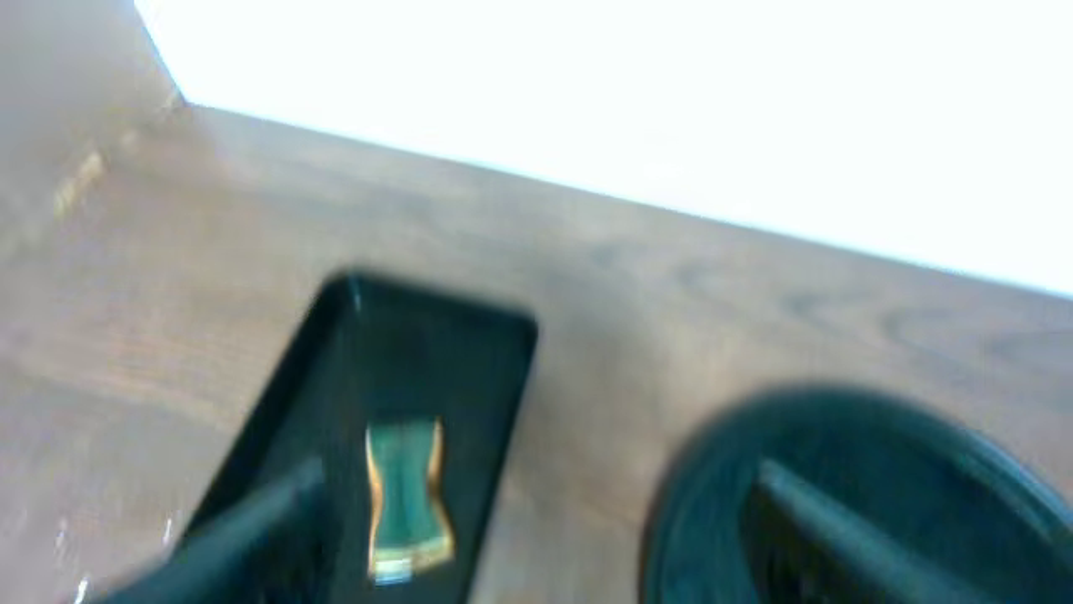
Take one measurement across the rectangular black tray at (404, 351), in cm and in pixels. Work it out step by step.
Real span ≈ 18.7 cm
Edges: (253, 411), (498, 477)
Span in the image = √((498 − 253)² + (477 − 411)²) = 254 px
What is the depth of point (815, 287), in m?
0.541
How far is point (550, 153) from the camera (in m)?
0.568
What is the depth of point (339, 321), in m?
0.476
